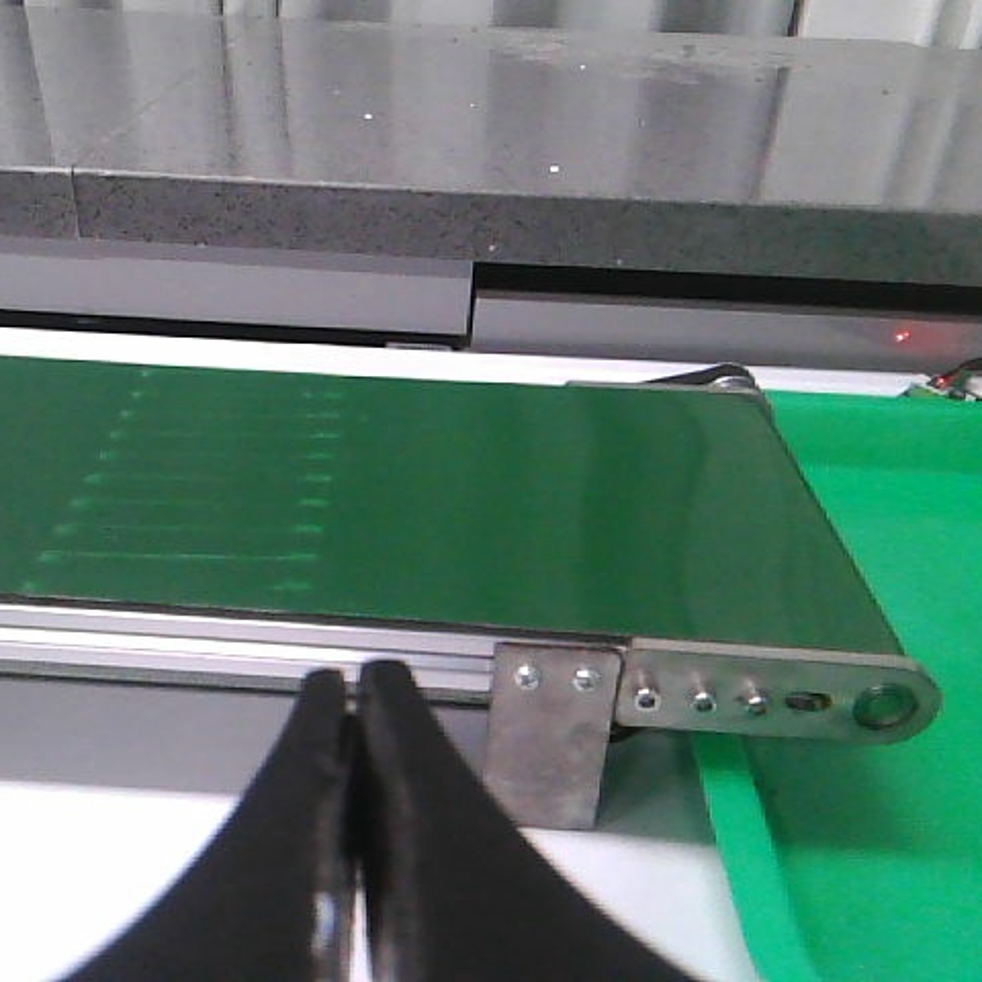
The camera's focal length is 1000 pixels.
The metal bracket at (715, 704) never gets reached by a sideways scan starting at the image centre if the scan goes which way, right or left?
left
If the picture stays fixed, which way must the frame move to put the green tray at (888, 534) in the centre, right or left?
right
